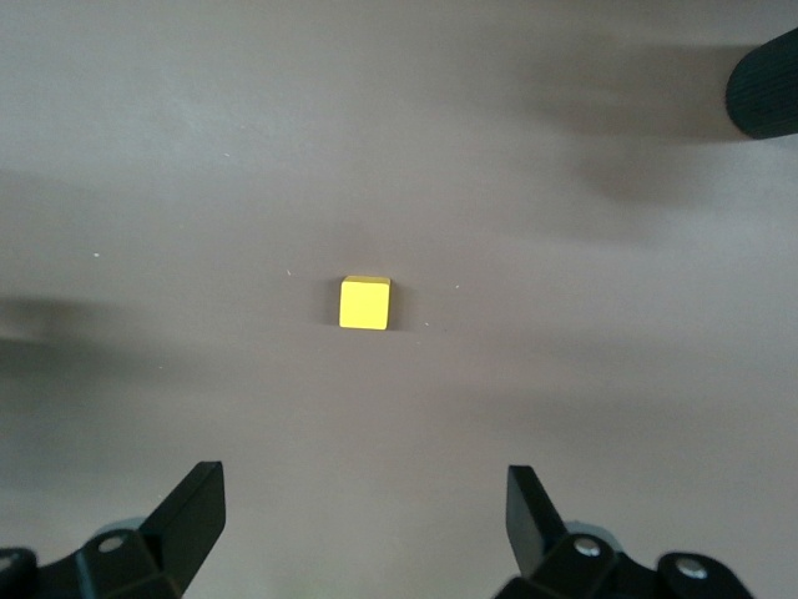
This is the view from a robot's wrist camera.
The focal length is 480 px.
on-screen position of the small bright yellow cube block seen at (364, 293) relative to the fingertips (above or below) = above
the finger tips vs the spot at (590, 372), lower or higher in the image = lower
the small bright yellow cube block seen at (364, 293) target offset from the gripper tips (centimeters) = left: 2 / up: 3 / forward: 35
